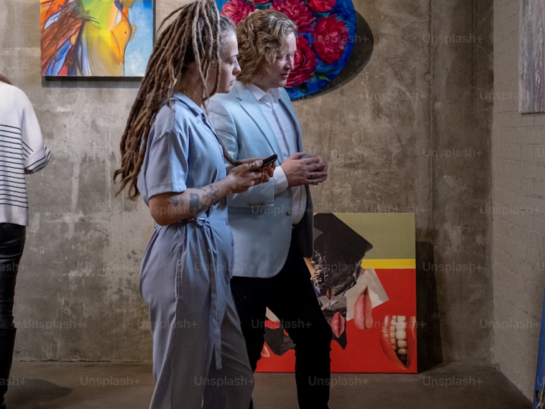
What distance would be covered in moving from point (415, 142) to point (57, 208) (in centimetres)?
200

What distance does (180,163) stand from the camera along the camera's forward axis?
2.34m

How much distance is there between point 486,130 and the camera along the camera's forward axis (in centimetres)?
492

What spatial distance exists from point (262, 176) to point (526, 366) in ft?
7.97

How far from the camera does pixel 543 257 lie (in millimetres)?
4083

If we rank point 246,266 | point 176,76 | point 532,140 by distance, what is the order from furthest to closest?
point 532,140 > point 246,266 > point 176,76

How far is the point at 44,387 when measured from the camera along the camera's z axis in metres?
4.45

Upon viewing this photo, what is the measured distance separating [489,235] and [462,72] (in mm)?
904

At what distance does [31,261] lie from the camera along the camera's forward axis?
4.88m

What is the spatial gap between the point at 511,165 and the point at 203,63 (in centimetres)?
254

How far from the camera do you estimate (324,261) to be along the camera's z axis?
15.7 ft

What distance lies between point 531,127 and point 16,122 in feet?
7.81

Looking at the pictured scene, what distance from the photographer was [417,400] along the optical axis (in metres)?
4.29

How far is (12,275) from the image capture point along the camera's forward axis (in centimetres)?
375

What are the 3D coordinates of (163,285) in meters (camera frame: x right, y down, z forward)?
(-0.29, 0.22, 2.36)

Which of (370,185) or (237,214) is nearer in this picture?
(237,214)

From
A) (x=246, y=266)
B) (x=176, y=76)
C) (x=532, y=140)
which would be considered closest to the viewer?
(x=176, y=76)

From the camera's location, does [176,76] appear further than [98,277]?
No

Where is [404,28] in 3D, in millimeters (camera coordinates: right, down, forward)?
(718, -956, 4880)

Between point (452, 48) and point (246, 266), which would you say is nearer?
point (246, 266)

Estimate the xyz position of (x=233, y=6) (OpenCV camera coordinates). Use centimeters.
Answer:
(-21, -107, 476)

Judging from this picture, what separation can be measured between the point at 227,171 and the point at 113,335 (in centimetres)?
263

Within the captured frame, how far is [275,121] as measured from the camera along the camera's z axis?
3193 mm
